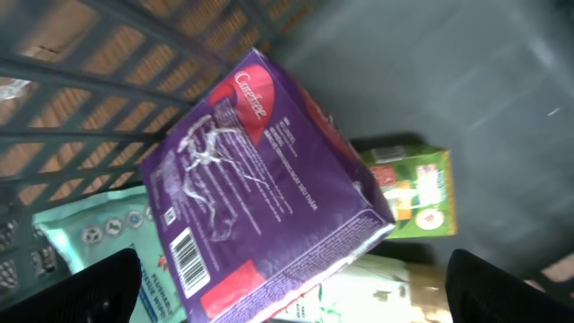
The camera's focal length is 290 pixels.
- Would you say the mint-green pack at (90, 229) is behind the purple Carefree pack at (260, 170), depth-wise, from the camera's view? (yes/no)
- yes
- What's the depth to the white-and-green pack at (386, 283) (m)? Answer in a sentence.
- Judging by eye, the white-and-green pack at (386, 283) is 0.190 meters from the camera.
- Please tell me the depth of the spot at pixel (51, 192) as seen from the camera. Give it in m. Answer in a sentence.
- In camera coordinates, the spot at pixel (51, 192) has a depth of 0.173 meters.
- What is the depth value of the green box at (421, 193) (m)? Answer in a sentence.
- Relative to the camera, the green box at (421, 193) sits at a depth of 0.173 meters.
- depth from camera for the spot at pixel (199, 82)
Give it in m. Answer in a sentence.
- The spot at pixel (199, 82) is at a depth of 0.179 meters.
- Is the spot at pixel (456, 54) nearer the camera than the spot at pixel (275, 66), or is it the reverse? Answer in a sentence.
- When the spot at pixel (456, 54) and the spot at pixel (275, 66) are compared by distance to the camera, the closer is the spot at pixel (275, 66).
- Is it the case that the spot at pixel (285, 263) lies farther from the camera than the spot at pixel (212, 101)? (yes/no)
- no
